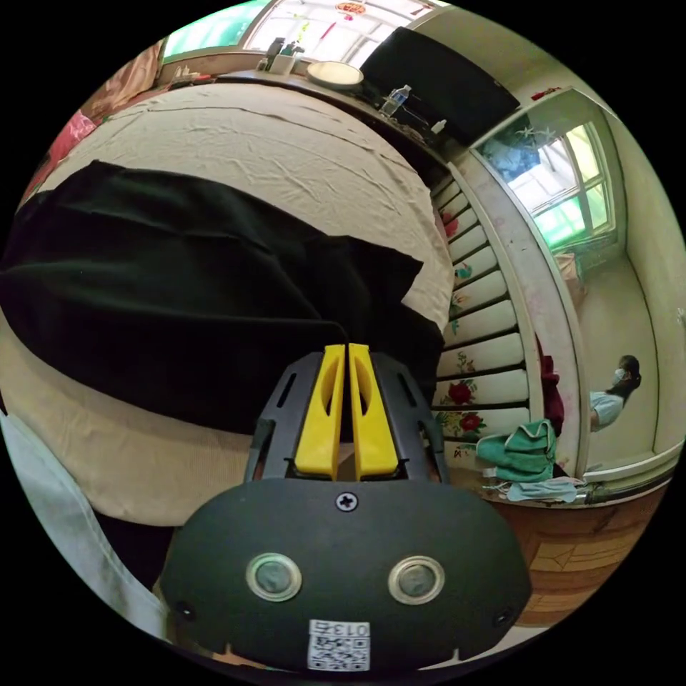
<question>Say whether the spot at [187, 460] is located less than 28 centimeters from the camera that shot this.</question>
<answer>yes</answer>
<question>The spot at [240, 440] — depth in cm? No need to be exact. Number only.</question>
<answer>17</answer>
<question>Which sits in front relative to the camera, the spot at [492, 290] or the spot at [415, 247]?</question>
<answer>spot at [415, 247]</answer>
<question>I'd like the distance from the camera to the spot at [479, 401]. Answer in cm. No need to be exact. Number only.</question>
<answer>65</answer>
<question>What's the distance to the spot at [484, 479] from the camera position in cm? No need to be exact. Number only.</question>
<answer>53</answer>
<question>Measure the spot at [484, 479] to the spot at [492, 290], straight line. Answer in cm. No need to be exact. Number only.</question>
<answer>72</answer>
